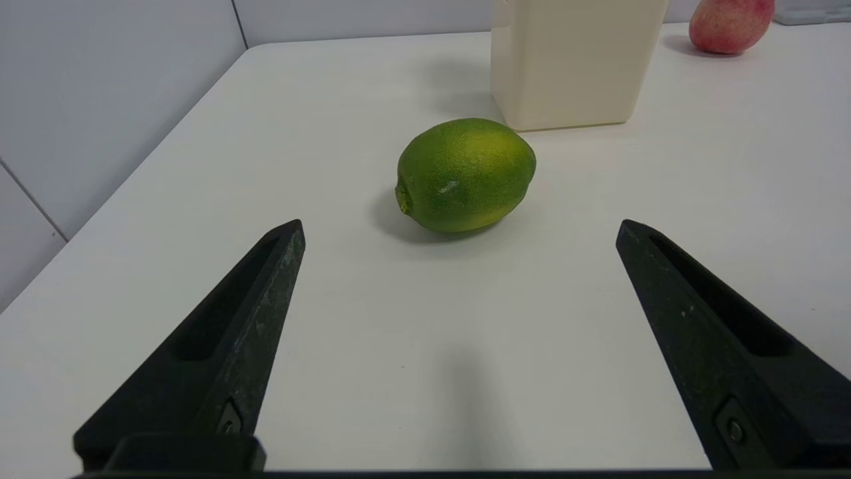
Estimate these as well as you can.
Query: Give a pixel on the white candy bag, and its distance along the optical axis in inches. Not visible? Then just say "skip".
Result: skip
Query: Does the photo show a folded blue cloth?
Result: no
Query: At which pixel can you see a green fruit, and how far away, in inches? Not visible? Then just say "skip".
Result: x=466, y=175, 9.7 inches
